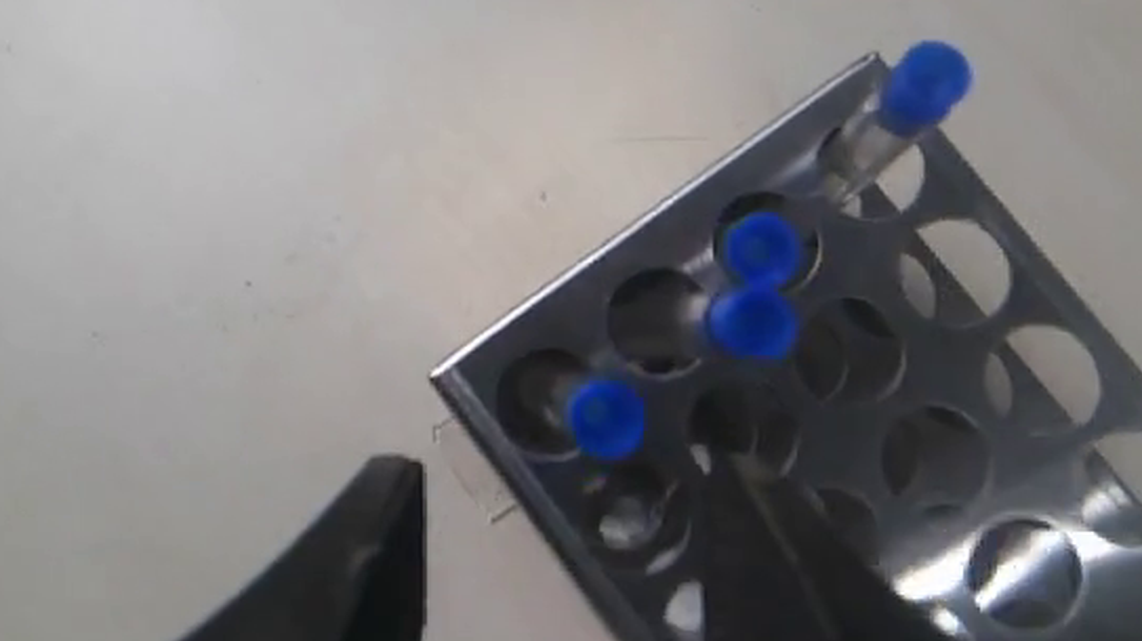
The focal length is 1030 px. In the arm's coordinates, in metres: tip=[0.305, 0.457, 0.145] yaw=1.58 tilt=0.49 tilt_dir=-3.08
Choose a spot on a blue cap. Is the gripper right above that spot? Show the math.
Blue cap: at (934, 76)
Where the gripper would land: (573, 481)
Offset right in the picture: about 0.056 m
Offset up in the picture: about 0.066 m
Picture right, in the arm's axes = (cos(yaw), sin(yaw)) = (cos(1.58), sin(1.58)) = (-0.009, 1.000)
Picture up, in the arm's axes = (-sin(yaw), cos(yaw)) = (-1.000, -0.009)
Move = offset right * picture right + offset up * picture up = 0.056 * (-0.009, 1.000) + 0.066 * (-1.000, -0.009) = (-0.067, 0.055) m
Target = tip + move = (0.305, 0.457) + (-0.067, 0.055) = (0.238, 0.512) m
Length of the move = sqrt((-0.067)^2 + 0.055^2) = 0.087 m
Lined up (within 0.02 m)? 0.087 >= 0.02, so no
